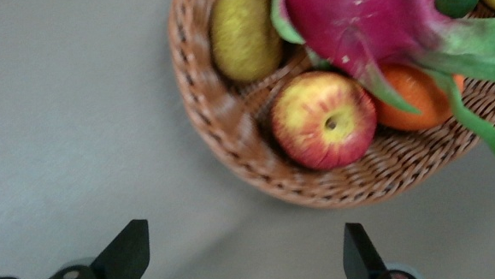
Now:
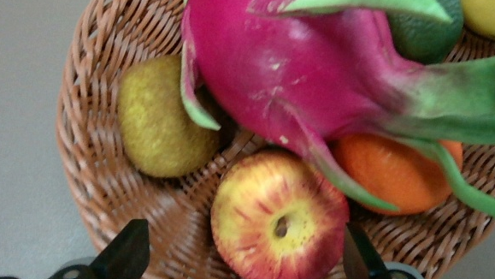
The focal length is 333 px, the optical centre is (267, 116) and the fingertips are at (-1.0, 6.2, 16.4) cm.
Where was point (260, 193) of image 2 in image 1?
[322, 96]
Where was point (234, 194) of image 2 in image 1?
[302, 95]
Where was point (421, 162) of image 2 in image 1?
[434, 91]
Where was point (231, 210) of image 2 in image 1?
[298, 105]
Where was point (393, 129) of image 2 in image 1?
[423, 62]
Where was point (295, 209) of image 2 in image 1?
[342, 112]
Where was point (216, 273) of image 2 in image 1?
[270, 154]
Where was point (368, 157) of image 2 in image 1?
[399, 82]
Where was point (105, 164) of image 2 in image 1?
[200, 61]
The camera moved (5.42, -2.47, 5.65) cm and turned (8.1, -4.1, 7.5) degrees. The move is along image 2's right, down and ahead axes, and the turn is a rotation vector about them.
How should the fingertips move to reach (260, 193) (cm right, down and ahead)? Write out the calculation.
In image 1: (322, 96)
Lens distortion: small
With the camera's turn undone = (322, 96) rotated by (-8.1, 4.1, -7.5) degrees = (347, 134)
Parallax in x = 347 - 260 = 87 px
Pixels from centre = 347 - 267 = 80 px
Depth = (focal length * move right - pixels from centre * move ahead) / parallax = (333 * 5.42 - 80 * 5.65) / 87 = (1804.86 - 452) / 87 = 1352.86 / 87 = 15.6 cm
Right of the camera = (x - centre x) * depth / focal length = (260 - 267) * 15.6 / 333 = -0.3 cm
Down from the camera = (y - centre y) * depth / focal length = (193 - 116) * 15.6 / 333 = 3.6 cm
Offset = (right, down, depth) - fingertips = (-0.3, 3.6, 15.6) - (-1.0, 6.2, 16.4) = (0.7, -2.6, -0.8) cm
Would closing now pinch that exact spot? no
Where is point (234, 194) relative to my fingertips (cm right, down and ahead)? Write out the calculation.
In image 1: (302, 95)
Lens distortion: small
With the camera's turn undone = (302, 95) rotated by (-8.1, 4.1, -7.5) degrees = (326, 136)
Parallax in x = 326 - 234 = 92 px
Pixels from centre = 326 - 267 = 59 px
Depth = (focal length * move right - pixels from centre * move ahead) / parallax = (333 * 5.42 - 59 * 5.65) / 92 = (1804.86 - 333.35) / 92 = 1471.51 / 92 = 16.0 cm
Right of the camera = (x - centre x) * depth / focal length = (234 - 267) * 16.0 / 333 = -1.6 cm
Down from the camera = (y - centre y) * depth / focal length = (194 - 116) * 16.0 / 333 = 3.7 cm
Offset = (right, down, depth) - fingertips = (-1.6, 3.7, 16.0) - (-1.0, 6.2, 16.4) = (-0.6, -2.5, -0.4) cm
Would closing now pinch that exact spot? no
